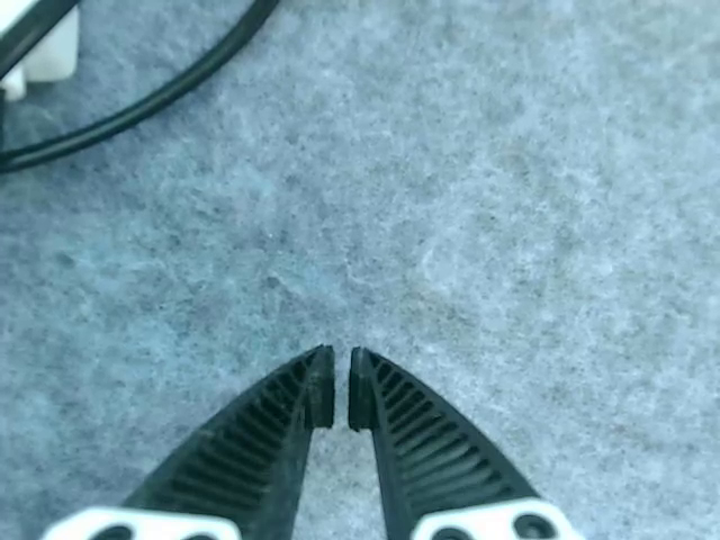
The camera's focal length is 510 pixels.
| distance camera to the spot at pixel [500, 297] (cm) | 13.7 |
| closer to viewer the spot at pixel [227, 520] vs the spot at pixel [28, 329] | spot at pixel [227, 520] |
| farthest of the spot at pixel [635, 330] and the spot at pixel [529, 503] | spot at pixel [635, 330] |
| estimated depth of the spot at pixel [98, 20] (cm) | 12.7 |
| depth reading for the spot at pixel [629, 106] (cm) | 14.2 |
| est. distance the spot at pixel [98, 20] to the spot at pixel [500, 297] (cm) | 12.5 |
